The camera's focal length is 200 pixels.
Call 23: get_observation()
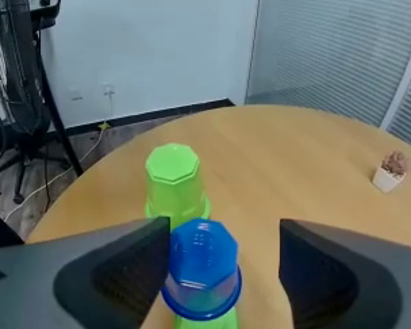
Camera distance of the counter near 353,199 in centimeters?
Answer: Around 34.2 cm.
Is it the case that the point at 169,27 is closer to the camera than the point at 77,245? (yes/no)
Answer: No.
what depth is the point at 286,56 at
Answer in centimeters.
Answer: Around 109.6 cm.
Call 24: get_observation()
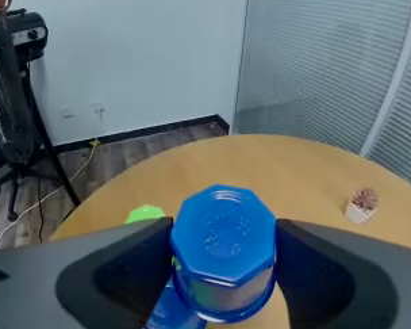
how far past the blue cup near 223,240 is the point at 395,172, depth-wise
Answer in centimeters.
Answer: Around 57.6 cm.
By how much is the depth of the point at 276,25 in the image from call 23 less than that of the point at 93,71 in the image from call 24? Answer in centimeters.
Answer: 24.5 cm.
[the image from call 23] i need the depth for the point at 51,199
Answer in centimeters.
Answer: Around 118.6 cm.
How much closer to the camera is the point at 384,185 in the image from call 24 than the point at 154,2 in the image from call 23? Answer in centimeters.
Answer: 62.5 cm.
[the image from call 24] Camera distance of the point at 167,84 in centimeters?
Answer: Around 155.9 cm.
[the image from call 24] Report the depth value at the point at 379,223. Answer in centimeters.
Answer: Around 39.0 cm.
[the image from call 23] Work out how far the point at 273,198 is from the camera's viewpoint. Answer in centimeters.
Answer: Around 35.0 cm.
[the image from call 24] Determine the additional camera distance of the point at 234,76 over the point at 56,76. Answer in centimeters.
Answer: Around 37.0 cm.
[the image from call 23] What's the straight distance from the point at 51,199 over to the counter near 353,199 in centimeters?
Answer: Around 152.8 cm.
